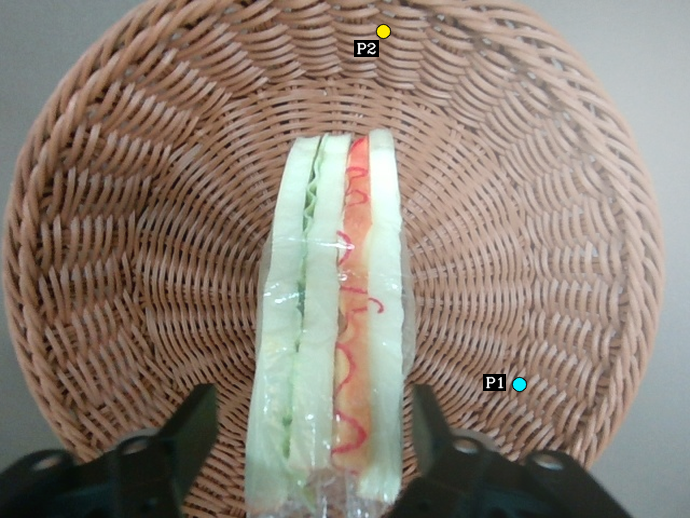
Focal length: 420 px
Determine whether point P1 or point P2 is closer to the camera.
Point P2
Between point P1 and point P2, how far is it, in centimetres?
19.1 centimeters
